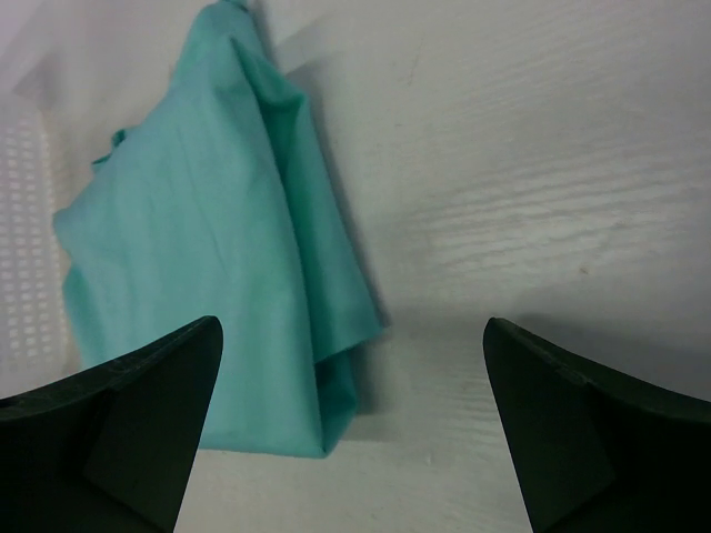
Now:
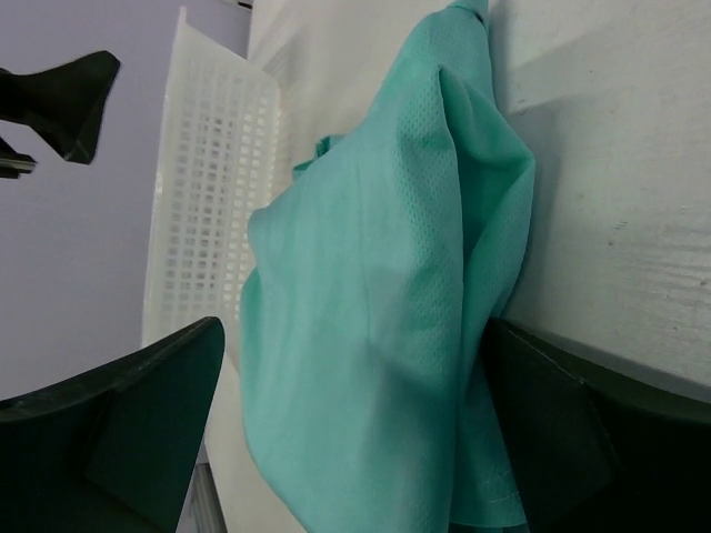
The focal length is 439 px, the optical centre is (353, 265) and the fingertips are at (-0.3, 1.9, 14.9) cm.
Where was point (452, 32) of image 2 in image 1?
[228, 19]
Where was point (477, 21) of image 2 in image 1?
[243, 12]
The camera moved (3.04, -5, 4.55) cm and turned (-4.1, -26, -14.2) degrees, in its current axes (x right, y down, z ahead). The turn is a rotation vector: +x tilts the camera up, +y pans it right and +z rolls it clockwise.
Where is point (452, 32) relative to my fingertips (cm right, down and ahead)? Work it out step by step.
In image 1: (228, 19)
Lens distortion: small
With the camera's turn undone = (228, 19) rotated by (4.1, 26, 14.2) degrees = (500, -25)
Disparity in y = -25 - 32 = -57 px
Pixels from centre = -25 - 265 = -290 px
Depth = (focal length × move down - pixels from centre × move ahead) / disparity = (439 × (-5) - (-290) × 4.55) / (-57) = (-2195 - (-1319.5)) / (-57) = -875.5 / (-57) = 15.4 cm
Right of the camera = (x - centre x) × depth / focal length = (452 - 353) × 15.4 / 439 = 3.5 cm
Down from the camera = (y - centre y) × depth / focal length = (32 - 265) × 15.4 / 439 = -8.2 cm
Offset = (right, down, depth) - fingertips = (3.5, -8.2, 15.4) - (-0.3, 1.9, 14.9) = (3.8, -10.1, 0.5) cm
Between the fingers? no
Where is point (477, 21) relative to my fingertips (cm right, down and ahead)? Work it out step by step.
In image 1: (243, 12)
Lens distortion: small
With the camera's turn undone = (243, 12) rotated by (4.1, 26, 14.2) degrees = (519, -34)
Disparity in y = -34 - 21 = -55 px
Pixels from centre = -34 - 265 = -299 px
Depth = (focal length × move down - pixels from centre × move ahead) / disparity = (439 × (-5) - (-299) × 4.55) / (-55) = (-2195 - (-1360.45)) / (-55) = -834.55 / (-55) = 15.2 cm
Right of the camera = (x - centre x) × depth / focal length = (477 - 353) × 15.2 / 439 = 4.3 cm
Down from the camera = (y - centre y) × depth / focal length = (21 - 265) × 15.2 / 439 = -8.4 cm
Offset = (right, down, depth) - fingertips = (4.3, -8.4, 15.2) - (-0.3, 1.9, 14.9) = (4.6, -10.3, 0.3) cm
Between the fingers? no
